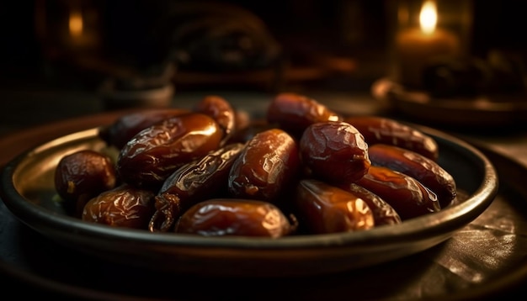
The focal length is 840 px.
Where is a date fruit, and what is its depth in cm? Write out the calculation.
Position in the image: (235, 219)
Opposite edges: (180, 218), (294, 220)
Apparent span = sqrt((294 - 180)^2 + (220 - 218)^2) = 114 px
Physical span: about 4.1 cm
Depth = focal length * physical span / apparent span = 840 * 4.1 / 114 = 30.2 cm
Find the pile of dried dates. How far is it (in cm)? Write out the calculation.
Position in the image: (253, 170)
Opposite edges: (55, 173), (445, 173)
Apparent span = 445 - 55 = 390 px
Physical span: about 15.9 cm
Depth = focal length * physical span / apparent span = 840 * 15.9 / 390 = 34.2 cm
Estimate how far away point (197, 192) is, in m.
0.335
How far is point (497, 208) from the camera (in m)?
0.368
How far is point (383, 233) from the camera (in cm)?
28.2
